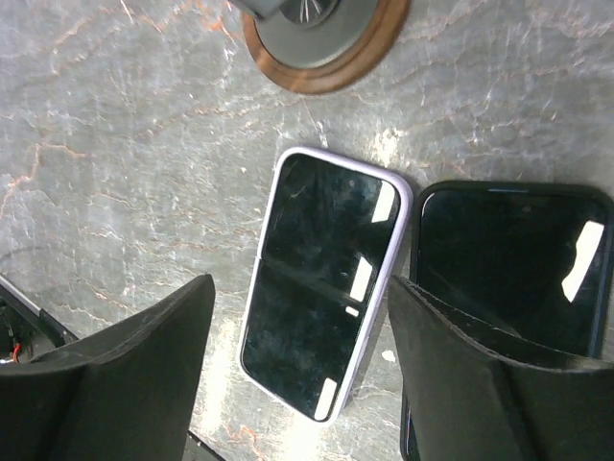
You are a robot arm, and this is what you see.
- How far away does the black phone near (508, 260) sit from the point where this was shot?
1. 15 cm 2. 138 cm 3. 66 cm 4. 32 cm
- 1
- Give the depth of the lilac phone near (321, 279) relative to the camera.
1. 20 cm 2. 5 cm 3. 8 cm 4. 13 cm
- 1
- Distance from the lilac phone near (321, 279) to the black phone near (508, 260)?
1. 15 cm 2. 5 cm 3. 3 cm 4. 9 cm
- 4
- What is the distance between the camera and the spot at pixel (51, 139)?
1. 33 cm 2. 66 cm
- 1
